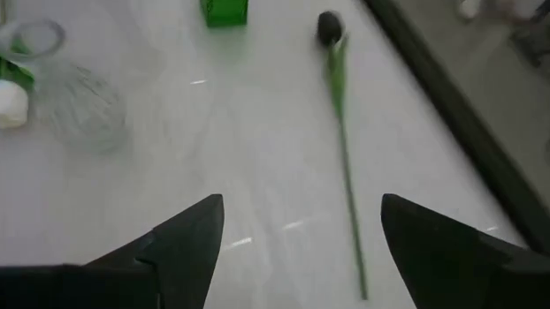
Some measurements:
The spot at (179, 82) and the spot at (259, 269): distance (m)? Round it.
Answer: 0.21 metres
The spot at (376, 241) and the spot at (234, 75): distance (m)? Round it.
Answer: 0.23 metres
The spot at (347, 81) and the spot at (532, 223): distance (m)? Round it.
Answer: 0.24 metres
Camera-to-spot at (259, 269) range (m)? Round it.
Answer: That's 0.24 metres.
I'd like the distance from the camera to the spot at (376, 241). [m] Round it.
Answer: Somewhere near 0.26 metres.
